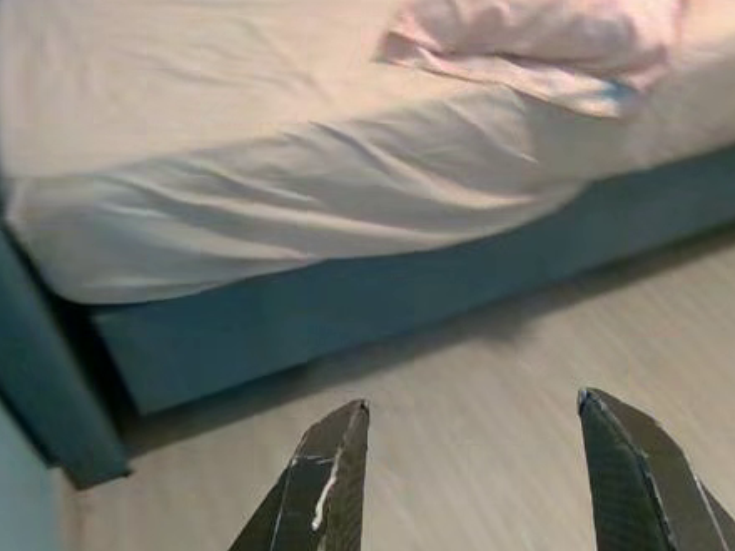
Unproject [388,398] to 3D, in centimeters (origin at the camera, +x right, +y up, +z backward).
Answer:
(3.5, -20.3, -111.4)

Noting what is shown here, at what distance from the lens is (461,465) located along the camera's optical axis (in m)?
1.00

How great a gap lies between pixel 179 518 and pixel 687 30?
1.03m

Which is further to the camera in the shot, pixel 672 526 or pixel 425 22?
pixel 425 22

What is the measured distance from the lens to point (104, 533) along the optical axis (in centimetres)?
94.8

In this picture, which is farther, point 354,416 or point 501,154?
point 501,154

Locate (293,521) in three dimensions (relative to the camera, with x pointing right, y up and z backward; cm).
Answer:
(-0.9, -2.9, -8.0)

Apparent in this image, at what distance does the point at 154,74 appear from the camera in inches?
38.69

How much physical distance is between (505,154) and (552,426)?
1.420 feet

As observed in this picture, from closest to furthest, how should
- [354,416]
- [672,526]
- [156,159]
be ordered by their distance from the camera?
[672,526]
[354,416]
[156,159]

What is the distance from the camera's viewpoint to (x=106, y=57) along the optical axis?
1.03 meters

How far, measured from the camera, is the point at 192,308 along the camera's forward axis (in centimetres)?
90.3

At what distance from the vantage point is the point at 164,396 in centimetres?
97.6

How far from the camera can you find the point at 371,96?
899mm

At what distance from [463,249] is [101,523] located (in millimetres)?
651

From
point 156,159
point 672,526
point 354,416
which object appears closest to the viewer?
point 672,526

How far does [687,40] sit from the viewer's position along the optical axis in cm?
98.7

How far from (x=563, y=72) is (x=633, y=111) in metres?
0.11

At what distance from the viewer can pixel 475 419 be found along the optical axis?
3.496 feet

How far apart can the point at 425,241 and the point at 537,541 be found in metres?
0.45

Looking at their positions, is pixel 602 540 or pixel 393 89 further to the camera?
pixel 393 89

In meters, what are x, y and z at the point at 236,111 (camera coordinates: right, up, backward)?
(-0.164, 0.206, -0.881)

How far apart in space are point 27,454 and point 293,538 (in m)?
0.92
